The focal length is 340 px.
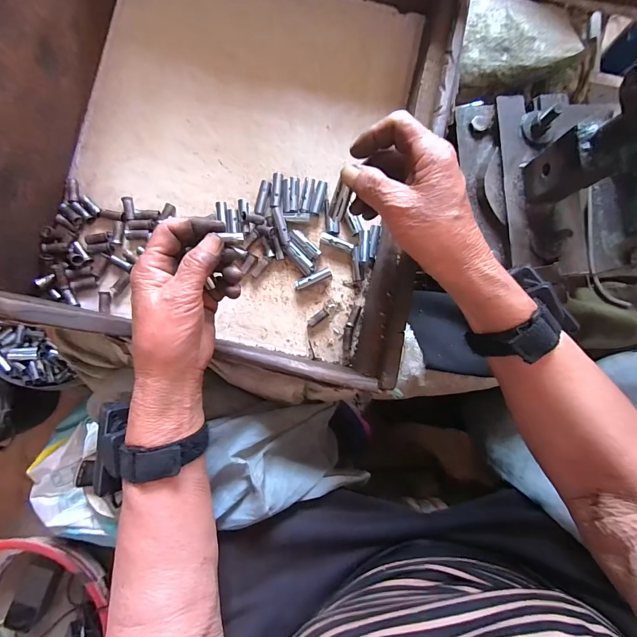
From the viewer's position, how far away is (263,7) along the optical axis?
390 millimetres

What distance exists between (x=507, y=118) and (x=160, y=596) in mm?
546

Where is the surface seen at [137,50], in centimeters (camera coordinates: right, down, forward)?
(-20.3, -30.1, 38.0)

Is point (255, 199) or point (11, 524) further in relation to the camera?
point (11, 524)

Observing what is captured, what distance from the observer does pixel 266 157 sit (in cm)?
38.2

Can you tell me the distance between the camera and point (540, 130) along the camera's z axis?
367 mm

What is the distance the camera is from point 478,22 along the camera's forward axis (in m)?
0.385

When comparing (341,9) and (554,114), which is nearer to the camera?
(554,114)

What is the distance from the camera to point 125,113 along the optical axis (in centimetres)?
37.8

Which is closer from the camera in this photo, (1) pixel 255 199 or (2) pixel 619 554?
(2) pixel 619 554

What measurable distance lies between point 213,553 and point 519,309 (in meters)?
0.313

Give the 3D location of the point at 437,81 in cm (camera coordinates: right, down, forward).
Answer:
(11.9, -23.7, 33.9)

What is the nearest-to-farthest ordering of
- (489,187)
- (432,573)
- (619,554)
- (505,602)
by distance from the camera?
(619,554)
(505,602)
(432,573)
(489,187)

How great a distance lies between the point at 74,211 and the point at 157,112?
14.2 centimetres

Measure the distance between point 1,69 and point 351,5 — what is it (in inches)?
13.97

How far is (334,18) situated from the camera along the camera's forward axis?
15.50 inches

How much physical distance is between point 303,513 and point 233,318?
0.724 ft

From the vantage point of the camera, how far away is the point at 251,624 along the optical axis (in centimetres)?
33.2

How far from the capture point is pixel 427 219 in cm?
23.5

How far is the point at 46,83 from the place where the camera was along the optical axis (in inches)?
12.74

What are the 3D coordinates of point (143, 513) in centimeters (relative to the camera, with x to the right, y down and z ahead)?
(-12.8, 14.3, 24.8)

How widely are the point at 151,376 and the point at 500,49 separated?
1.619 ft

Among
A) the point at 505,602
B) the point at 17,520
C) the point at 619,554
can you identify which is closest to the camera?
the point at 619,554
